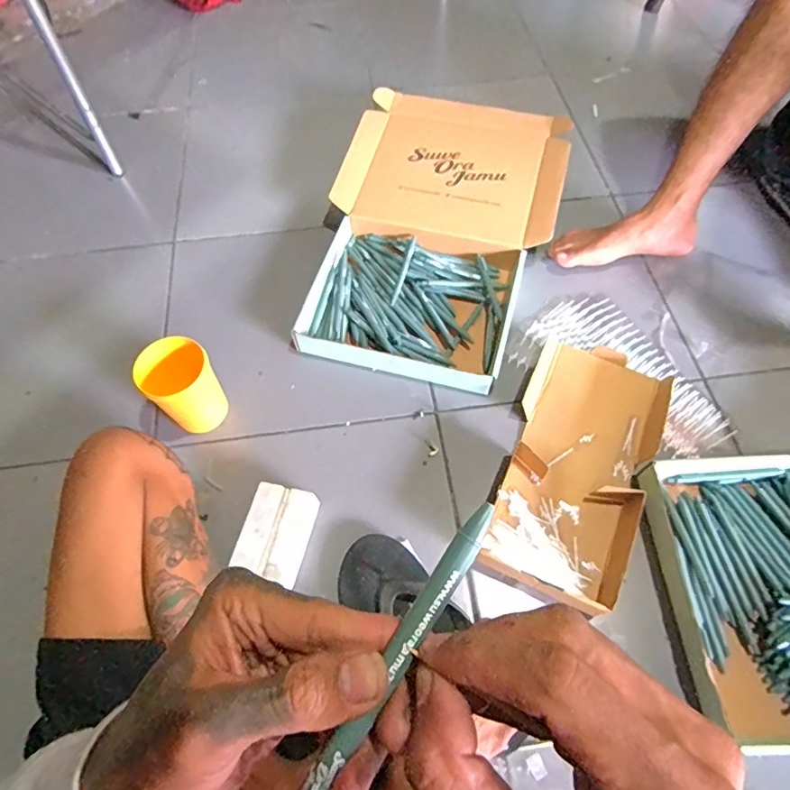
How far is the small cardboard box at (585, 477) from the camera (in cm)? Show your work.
Opposite edges: (615, 357), (546, 598)
True size ≈ 33.9 cm
Size in the image = √((615 - 546)² + (598 - 357)²) = 251 px
Focal length ≈ 500 px
Depth = focal length × true size / size in the image = 500 × 33.9 / 251 = 67.5 cm
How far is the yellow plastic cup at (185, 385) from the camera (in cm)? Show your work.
Opposite edges: (147, 346), (223, 422)
True size ≈ 14.7 cm
Size in the image = √((223 - 147)² + (422 - 346)²) = 107 px
Depth = focal length × true size / size in the image = 500 × 14.7 / 107 = 68.7 cm
